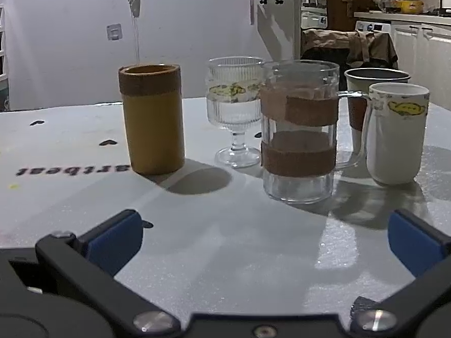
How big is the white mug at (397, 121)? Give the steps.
True size ≈ 10.4 cm
Edges: (394, 184), (399, 83)
Apparent size = sqrt((399 - 394)^2 + (184 - 83)^2) = 101 px
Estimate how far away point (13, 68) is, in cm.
118.3
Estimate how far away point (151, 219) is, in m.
0.321
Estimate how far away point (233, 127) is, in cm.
42.9
